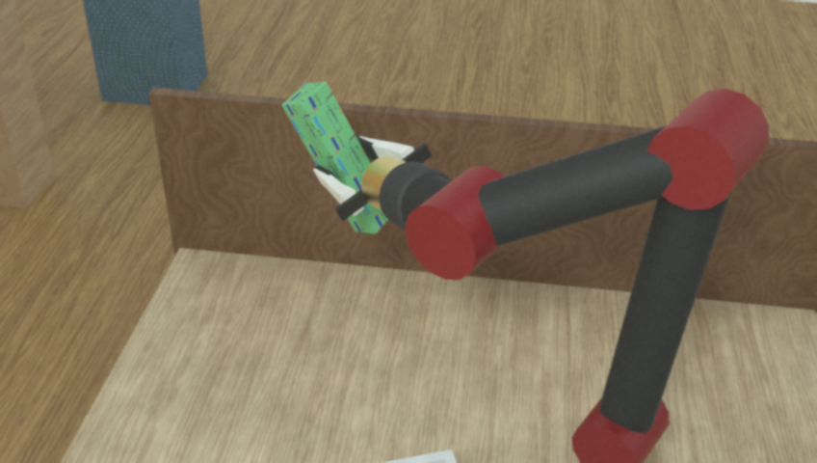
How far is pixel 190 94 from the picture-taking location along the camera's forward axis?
4.717 feet

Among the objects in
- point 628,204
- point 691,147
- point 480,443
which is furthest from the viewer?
point 480,443

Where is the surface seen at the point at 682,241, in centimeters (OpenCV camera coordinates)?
(24.9, 0.9, 86.6)

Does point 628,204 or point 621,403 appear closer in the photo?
point 628,204

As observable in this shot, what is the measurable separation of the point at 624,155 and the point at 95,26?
130.51 inches

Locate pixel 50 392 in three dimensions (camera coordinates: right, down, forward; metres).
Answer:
(-0.974, 0.437, 2.598)

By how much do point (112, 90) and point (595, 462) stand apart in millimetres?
3286

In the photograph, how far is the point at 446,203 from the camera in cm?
86.3

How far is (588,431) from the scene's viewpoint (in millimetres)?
1039

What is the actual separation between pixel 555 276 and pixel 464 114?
12.42 inches

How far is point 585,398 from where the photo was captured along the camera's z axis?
133.5 centimetres

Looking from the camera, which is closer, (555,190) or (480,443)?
(555,190)

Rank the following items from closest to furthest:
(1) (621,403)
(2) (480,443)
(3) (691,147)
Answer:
(3) (691,147), (1) (621,403), (2) (480,443)

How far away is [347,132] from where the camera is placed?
1.116 m

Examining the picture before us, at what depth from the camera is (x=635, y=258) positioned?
149.0 centimetres

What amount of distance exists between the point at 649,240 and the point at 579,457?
0.299 metres

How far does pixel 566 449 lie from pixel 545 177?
0.532 m

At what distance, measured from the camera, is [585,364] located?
54.80 inches

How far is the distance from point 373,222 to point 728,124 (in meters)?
0.478

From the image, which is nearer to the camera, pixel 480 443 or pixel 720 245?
pixel 480 443

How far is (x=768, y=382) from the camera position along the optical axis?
53.85 inches

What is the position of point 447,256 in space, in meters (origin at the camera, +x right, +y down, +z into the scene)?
(0.036, 0.023, 0.879)

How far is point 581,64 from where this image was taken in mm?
4304
